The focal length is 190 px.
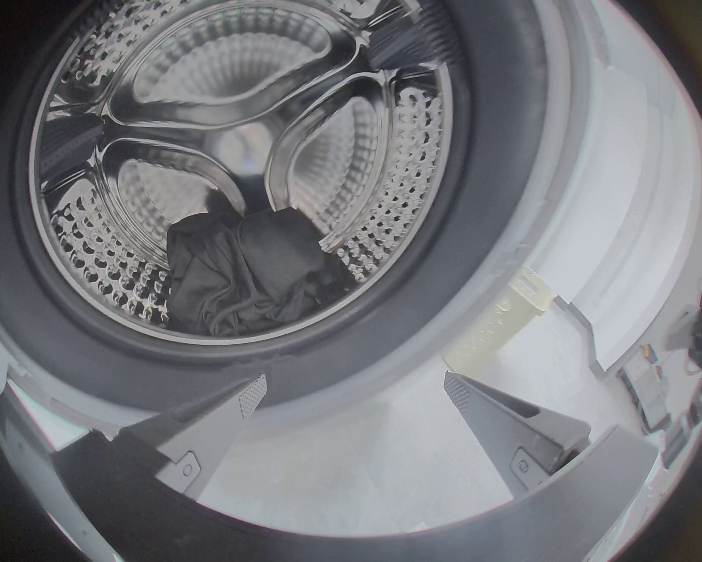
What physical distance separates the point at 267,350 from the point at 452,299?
157 millimetres

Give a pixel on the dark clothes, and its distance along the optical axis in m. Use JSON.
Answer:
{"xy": [249, 283], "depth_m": 0.179}

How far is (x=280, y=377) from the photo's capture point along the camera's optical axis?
14.3 centimetres

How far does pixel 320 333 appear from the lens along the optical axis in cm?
17.2

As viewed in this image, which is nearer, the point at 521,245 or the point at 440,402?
the point at 521,245

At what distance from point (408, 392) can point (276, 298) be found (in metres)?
0.470

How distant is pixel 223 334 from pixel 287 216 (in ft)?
0.463

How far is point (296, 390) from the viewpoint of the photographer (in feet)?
0.452

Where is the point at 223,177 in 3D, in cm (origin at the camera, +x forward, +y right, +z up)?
(22.0, -17.9, 14.7)

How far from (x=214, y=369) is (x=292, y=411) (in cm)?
7.3

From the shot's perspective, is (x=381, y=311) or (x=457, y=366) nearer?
(x=381, y=311)

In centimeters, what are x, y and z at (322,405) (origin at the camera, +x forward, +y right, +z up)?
(14.6, -2.4, -10.9)

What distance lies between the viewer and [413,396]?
460 mm

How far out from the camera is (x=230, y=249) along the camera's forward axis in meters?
0.175

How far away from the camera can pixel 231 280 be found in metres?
0.175

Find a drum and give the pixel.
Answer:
[219,66]

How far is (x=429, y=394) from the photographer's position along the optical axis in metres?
0.469

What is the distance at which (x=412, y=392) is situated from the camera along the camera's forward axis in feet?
1.542

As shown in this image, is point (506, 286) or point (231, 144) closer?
point (506, 286)
